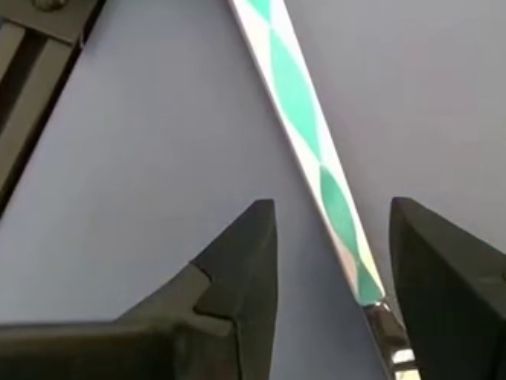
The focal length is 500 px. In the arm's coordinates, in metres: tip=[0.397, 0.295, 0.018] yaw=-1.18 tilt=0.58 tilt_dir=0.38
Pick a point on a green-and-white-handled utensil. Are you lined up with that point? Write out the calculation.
Green-and-white-handled utensil: at (323, 176)
Going straight down, the gripper lands at: (320, 237)
Gap right in the picture ≈ 0.000 m
Gap up in the picture ≈ 0.016 m
Picture right, in the arm's axes = (cos(yaw), sin(yaw)) = (cos(-1.18), sin(-1.18)) = (0.381, -0.925)
Picture up, in the arm's axes = (-sin(yaw), cos(yaw)) = (0.925, 0.381)
Move = gap right · picture right + gap up · picture up = 0.000 · (0.381, -0.925) + 0.016 · (0.925, 0.381) = (0.015, 0.006) m
Goal = tip + move = (0.397, 0.295) + (0.015, 0.006) = (0.412, 0.301) m
Distance to move = √(0.015² + 0.006²) = 0.016 m
Lined up (within 0.02 m)? 0.016 < 0.02, so yes
